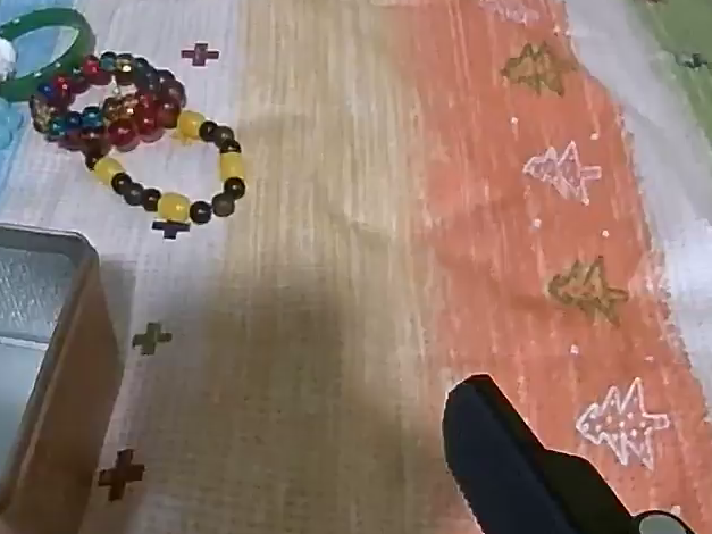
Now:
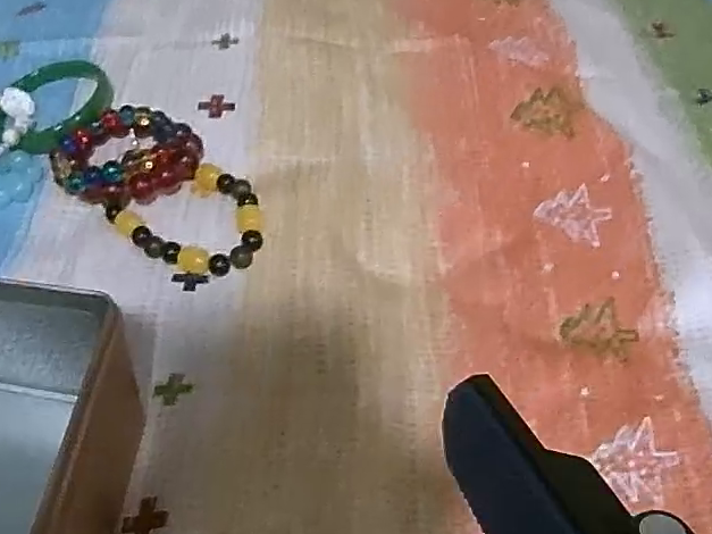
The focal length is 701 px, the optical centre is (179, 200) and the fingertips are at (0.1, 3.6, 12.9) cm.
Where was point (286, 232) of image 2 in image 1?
[269, 180]
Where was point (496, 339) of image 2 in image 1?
[484, 295]
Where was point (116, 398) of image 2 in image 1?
[91, 347]
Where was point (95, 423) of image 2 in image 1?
[68, 372]
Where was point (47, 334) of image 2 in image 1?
[22, 280]
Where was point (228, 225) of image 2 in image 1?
[210, 172]
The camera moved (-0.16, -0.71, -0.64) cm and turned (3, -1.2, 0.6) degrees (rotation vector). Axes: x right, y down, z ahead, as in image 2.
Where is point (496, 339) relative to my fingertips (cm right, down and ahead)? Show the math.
Match in image 1: (484, 295)
Lens distortion: too large to triangulate
Depth ≈ 26.8 cm
Right of the camera ≈ 13.3 cm
Down from the camera ≈ 5.8 cm
Offset = (right, down, depth) − fingertips = (13.3, 5.8, 26.8) − (0.1, 3.6, 12.9) = (13.2, 2.2, 13.9) cm
Between the fingers? no
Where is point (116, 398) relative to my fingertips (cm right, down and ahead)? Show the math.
Match in image 1: (91, 347)
Lens distortion: too large to triangulate
Depth ≈ 21.7 cm
Right of the camera ≈ -2.0 cm
Down from the camera ≈ 6.3 cm
Offset = (right, down, depth) − fingertips = (-2.0, 6.3, 21.7) − (0.1, 3.6, 12.9) = (-2.1, 2.7, 8.8) cm
Between the fingers? no
